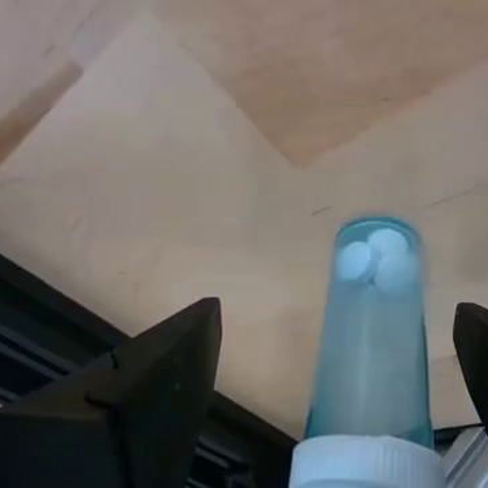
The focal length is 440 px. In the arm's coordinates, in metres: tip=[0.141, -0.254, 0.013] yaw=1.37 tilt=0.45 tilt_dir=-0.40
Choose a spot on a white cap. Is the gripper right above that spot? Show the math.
White cap: at (338, 461)
Spot straight below the gripper: (347, 267)
Error right in the picture ≈ -0.001 m
Error up in the picture ≈ 0.019 m, ignoring height (the point only appears below the landing spot because of the viewpoint)
Picture right, in the arm's axes = (cos(yaw), sin(yaw)) = (cos(1.37), sin(1.37)) = (0.199, 0.980)
Picture up, in the arm's axes = (-sin(yaw), cos(yaw)) = (-0.980, 0.199)
Move = error right · picture right + error up · picture up = -0.001 · (0.199, 0.980) + 0.019 · (-0.980, 0.199) = (-0.019, 0.003) m
Goal = tip + move = (0.141, -0.254) + (-0.019, 0.003) = (0.122, -0.251) m
Distance to move = √((-0.019)² + 0.003²) = 0.019 m
Lined up (within 0.02 m)? 0.019 < 0.02, so yes
